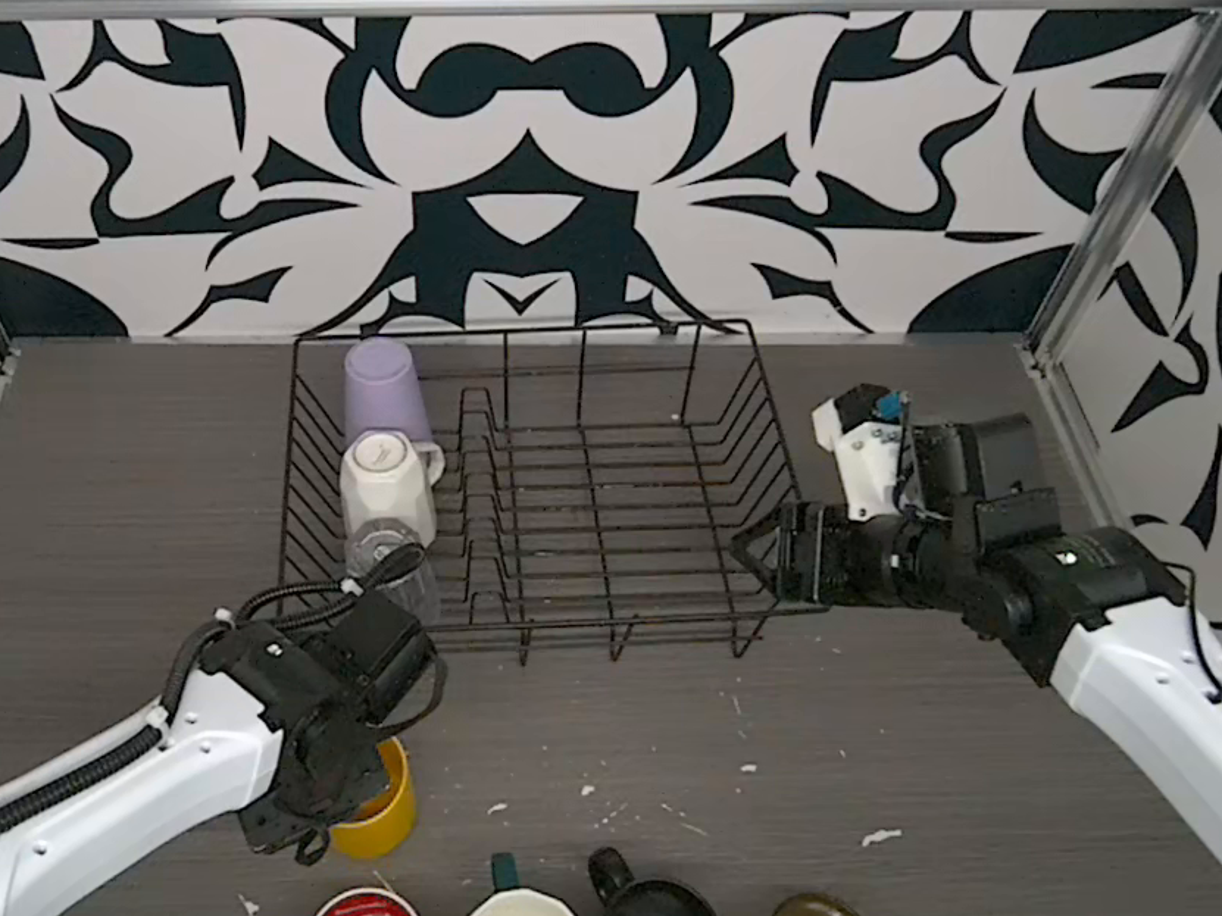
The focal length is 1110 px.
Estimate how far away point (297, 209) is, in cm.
114.4
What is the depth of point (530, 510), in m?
1.067
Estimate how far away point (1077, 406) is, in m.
1.238
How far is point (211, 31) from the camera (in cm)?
100.3
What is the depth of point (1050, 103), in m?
1.059
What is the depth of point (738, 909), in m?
0.769
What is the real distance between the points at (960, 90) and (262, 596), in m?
0.797
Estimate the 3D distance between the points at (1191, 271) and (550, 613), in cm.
67.6
